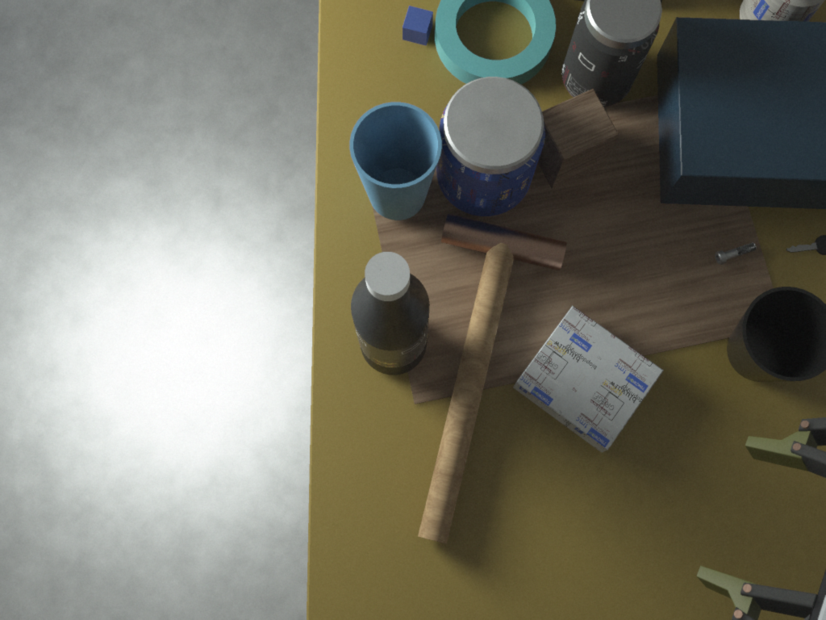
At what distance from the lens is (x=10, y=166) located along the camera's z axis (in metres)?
1.841

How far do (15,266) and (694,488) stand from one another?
1.391m

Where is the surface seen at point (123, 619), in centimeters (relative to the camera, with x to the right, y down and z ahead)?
(-49.5, 52.8, 165.2)

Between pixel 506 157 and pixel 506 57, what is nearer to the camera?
pixel 506 157

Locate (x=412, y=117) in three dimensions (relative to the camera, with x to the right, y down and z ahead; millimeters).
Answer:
(0, -161, 810)

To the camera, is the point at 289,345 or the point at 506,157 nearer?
the point at 506,157

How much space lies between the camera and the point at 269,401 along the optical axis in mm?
1739

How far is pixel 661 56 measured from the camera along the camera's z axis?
91.6 cm

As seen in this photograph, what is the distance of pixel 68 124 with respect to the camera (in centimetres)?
186.1

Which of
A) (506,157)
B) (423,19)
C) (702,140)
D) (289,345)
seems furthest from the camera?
(289,345)

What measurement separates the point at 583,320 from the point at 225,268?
3.535ft

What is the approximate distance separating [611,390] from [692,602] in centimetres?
19.1

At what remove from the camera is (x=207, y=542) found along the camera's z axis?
1682mm

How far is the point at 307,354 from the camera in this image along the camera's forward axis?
1759 millimetres

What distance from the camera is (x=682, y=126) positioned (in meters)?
0.840

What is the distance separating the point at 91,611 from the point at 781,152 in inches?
53.56

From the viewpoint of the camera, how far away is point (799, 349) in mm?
842

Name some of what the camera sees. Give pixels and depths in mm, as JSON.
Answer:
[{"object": "box", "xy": [588, 379], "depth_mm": 832}, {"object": "block", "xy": [576, 138], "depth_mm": 836}]
